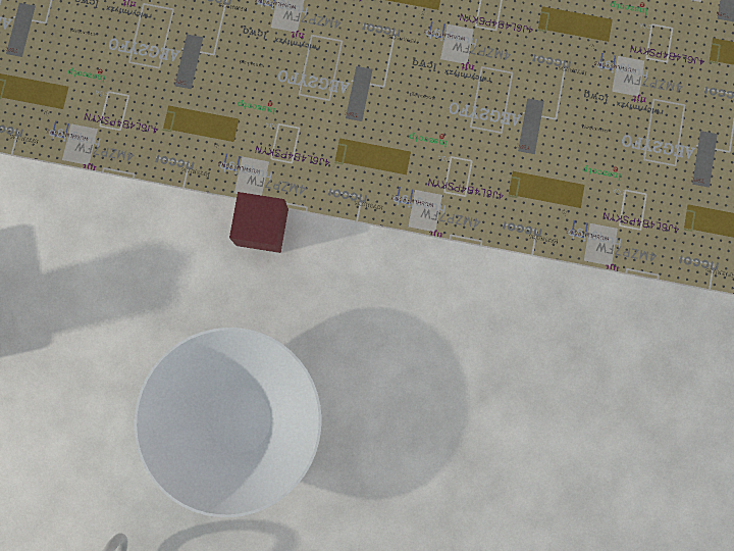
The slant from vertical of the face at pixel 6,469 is 90 deg.
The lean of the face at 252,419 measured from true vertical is 90 deg.
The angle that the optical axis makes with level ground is 82 deg.
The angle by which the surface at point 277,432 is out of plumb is 41 deg.
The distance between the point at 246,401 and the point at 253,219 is 7 inches.
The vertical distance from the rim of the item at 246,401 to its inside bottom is 3 inches.
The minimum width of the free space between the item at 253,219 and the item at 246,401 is 4 inches.
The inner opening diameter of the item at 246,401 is 7 inches.
